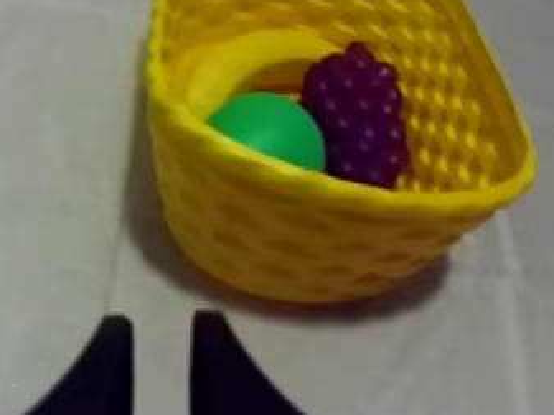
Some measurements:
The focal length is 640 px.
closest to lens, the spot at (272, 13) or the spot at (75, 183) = The spot at (75, 183)
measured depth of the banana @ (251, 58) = 37.9cm
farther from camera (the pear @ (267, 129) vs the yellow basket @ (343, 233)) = The pear
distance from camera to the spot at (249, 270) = 27.7cm
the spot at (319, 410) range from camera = 28.1cm
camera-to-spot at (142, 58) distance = 38.9cm
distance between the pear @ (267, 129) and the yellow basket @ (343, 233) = 8.4cm
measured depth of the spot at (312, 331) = 30.5cm
